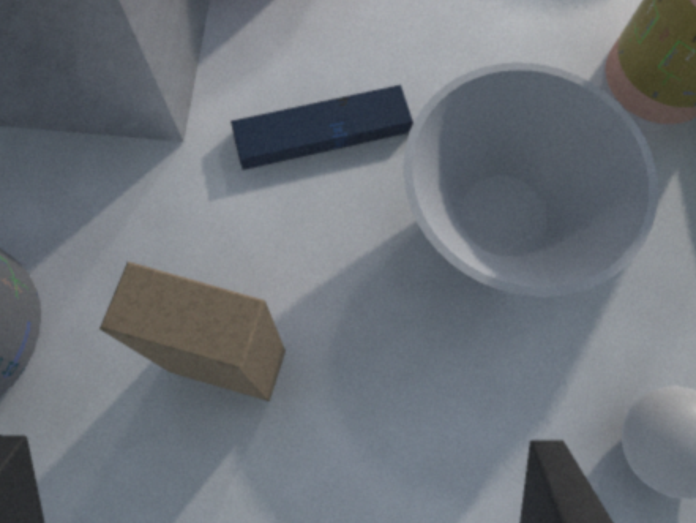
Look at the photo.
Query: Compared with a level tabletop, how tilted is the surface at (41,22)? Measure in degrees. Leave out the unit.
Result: 90
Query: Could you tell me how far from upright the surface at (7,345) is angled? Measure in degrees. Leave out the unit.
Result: 0
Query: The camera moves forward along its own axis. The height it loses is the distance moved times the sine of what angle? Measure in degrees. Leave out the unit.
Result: 72
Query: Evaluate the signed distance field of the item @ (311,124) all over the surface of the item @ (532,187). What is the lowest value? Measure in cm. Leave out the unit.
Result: 3
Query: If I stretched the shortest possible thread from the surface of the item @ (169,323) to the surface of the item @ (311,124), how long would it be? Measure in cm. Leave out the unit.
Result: 7
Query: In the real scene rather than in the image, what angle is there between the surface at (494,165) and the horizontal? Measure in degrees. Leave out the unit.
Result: 57
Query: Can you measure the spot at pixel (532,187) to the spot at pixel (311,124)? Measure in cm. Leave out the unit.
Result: 10
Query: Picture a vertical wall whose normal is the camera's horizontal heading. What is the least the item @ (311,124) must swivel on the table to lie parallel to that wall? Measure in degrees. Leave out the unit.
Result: 15
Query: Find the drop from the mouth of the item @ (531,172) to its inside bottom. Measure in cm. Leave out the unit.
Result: 4
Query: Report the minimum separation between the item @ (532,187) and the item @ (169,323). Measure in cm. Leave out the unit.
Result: 6
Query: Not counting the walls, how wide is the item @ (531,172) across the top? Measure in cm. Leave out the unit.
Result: 9
